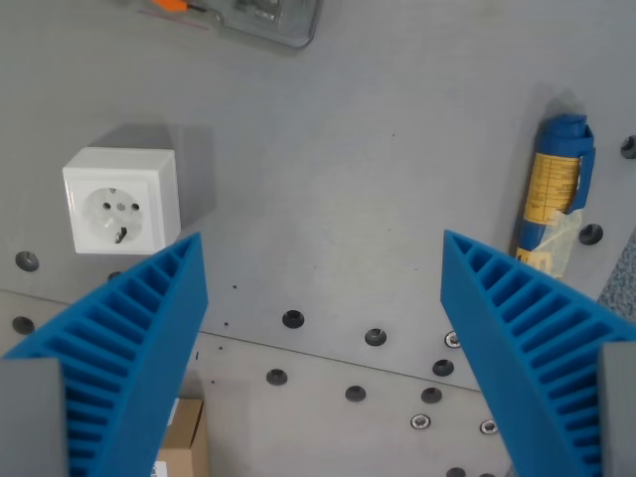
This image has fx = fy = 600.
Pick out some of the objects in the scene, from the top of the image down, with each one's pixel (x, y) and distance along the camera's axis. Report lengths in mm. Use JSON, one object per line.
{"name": "blue yellow cylindrical tube", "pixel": [559, 185], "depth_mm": 414}
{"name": "white power socket", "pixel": [121, 201], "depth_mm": 410}
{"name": "cardboard box", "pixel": [183, 452], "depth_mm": 471}

